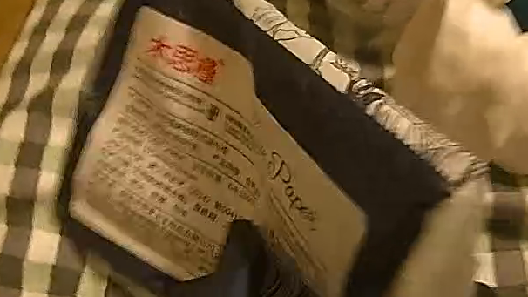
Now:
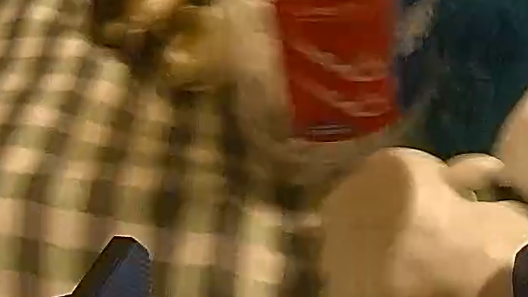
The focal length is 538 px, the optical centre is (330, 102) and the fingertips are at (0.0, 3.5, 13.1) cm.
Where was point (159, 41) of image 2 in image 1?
out of view
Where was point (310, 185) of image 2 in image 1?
[387, 43]
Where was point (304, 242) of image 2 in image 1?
[382, 86]
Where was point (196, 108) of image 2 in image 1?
out of view
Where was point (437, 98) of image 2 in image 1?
out of view
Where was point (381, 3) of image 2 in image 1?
out of view
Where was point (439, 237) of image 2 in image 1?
[470, 38]
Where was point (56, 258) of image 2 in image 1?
[167, 107]
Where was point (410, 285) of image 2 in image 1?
[449, 81]
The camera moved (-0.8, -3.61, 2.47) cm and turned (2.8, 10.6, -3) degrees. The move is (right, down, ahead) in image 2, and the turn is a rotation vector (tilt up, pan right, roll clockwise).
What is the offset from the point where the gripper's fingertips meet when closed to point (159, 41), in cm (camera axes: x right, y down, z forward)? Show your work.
Match in image 1: out of view, so can't triangulate
Depth by eye ≈ 18.4 cm
Right of the camera ≈ -6.1 cm
Down from the camera ≈ -2.2 cm
Offset = (right, down, depth) - fingertips = (-6.1, -2.2, 18.4) - (0.0, 3.5, 13.1) = (-6.1, -5.7, 5.3) cm
Is that point where the fingertips would close? no
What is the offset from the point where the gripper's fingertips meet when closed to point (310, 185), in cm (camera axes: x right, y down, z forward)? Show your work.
Match in image 1: (387, 43)
Lens distortion: small
With the camera's turn undone = (387, 43) rotated by (-2.8, -10.6, 3) degrees = (289, 70)
Shift in y = 70 - 185 = -115 px
Pixels from centre = 70 - 102 = -32 px
Depth = (focal length * move down - pixels from centre * move ahead) / shift = (538 * (-3.61) - (-32) * 2.47) / (-115) = (-1942.18 - (-79.04)) / (-115) = -1863.14 / (-115) = 16.2 cm
Right of the camera = (x - centre x) * depth / focal length = (310 - 330) * 16.2 / 538 = -0.6 cm
Down from the camera = (y - centre y) * depth / focal length = (185 - 102) * 16.2 / 538 = 2.5 cm
Offset = (right, down, depth) - fingertips = (-0.6, 2.5, 16.2) - (0.0, 3.5, 13.1) = (-0.6, -1.0, 3.1) cm
Is that point where the fingertips would close? no
